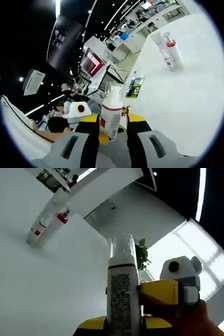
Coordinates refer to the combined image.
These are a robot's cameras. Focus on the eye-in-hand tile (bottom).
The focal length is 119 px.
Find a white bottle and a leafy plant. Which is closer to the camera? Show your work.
White bottle: at (123, 297), depth ≈ 9.8 cm
Leafy plant: at (140, 253), depth ≈ 116.0 cm
Comparison: 9.8 < 116.0
Closer to the camera: white bottle
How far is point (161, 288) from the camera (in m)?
0.103
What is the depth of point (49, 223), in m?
0.277
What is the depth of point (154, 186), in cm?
278.6
